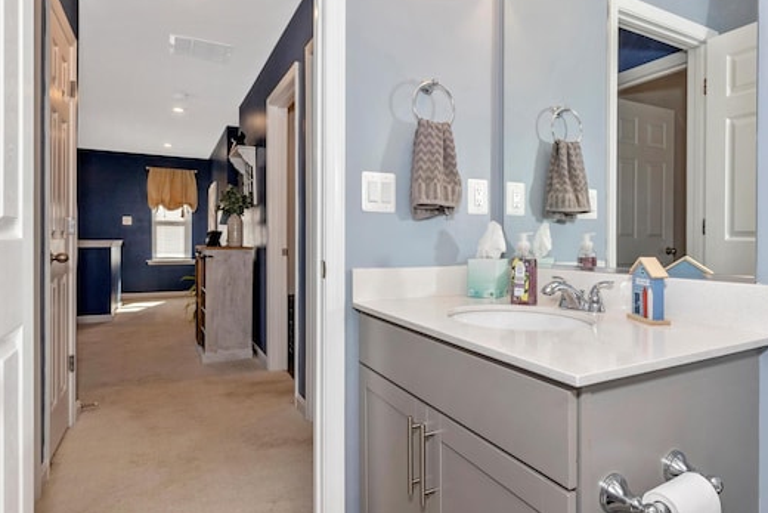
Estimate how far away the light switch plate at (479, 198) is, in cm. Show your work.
Edge pixels: (478, 178), (478, 215)
Actual span ≈ 13.7 cm
Span in the image = 215 - 178 = 37 px
Focal length ≈ 490 px
Distance from the camera = focal length * actual span / span in the image = 490 * 13.7 / 37 = 181.4 cm
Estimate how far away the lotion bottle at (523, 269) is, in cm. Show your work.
Edge pixels: (523, 233), (523, 305)
Actual span ≈ 22.1 cm
Span in the image = 305 - 233 = 72 px
Distance from the camera = focal length * actual span / span in the image = 490 * 22.1 / 72 = 150.4 cm
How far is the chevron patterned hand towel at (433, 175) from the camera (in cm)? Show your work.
Edge pixels: (430, 119), (430, 218)
Actual span ≈ 32.7 cm
Span in the image = 218 - 119 = 99 px
Distance from the camera = focal length * actual span / span in the image = 490 * 32.7 / 99 = 161.8 cm
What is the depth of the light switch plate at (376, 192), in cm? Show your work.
Edge pixels: (378, 171), (378, 212)
Actual span ≈ 13.4 cm
Span in the image = 212 - 171 = 41 px
Distance from the camera = focal length * actual span / span in the image = 490 * 13.4 / 41 = 160.1 cm
